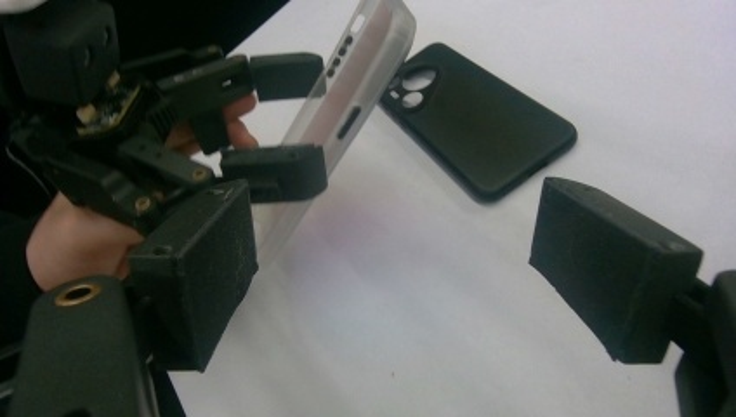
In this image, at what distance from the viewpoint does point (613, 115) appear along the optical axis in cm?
24.0

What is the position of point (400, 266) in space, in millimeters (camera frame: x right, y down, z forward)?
(21, 36, 240)

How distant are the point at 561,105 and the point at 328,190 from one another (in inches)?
7.07

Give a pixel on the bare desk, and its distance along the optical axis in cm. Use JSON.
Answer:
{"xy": [391, 287], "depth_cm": 23.5}

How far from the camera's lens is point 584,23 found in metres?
0.29

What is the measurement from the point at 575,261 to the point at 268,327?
0.705 ft

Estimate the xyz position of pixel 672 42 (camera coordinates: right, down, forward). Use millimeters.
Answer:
(206, -112, 252)

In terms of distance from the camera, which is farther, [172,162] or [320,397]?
[320,397]

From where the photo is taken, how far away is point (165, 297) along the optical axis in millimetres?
69

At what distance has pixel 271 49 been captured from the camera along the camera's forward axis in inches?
18.51

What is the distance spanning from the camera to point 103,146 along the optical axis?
0.15 meters

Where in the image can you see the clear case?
(348, 96)

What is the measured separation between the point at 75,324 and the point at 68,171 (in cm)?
11.9

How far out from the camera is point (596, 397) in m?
0.17

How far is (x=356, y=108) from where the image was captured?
14.7 centimetres

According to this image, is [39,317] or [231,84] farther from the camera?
[231,84]

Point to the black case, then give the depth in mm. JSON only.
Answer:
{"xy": [476, 122], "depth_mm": 267}

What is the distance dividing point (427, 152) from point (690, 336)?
0.751 feet

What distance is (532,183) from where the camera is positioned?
236mm

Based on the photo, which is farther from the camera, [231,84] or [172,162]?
[231,84]
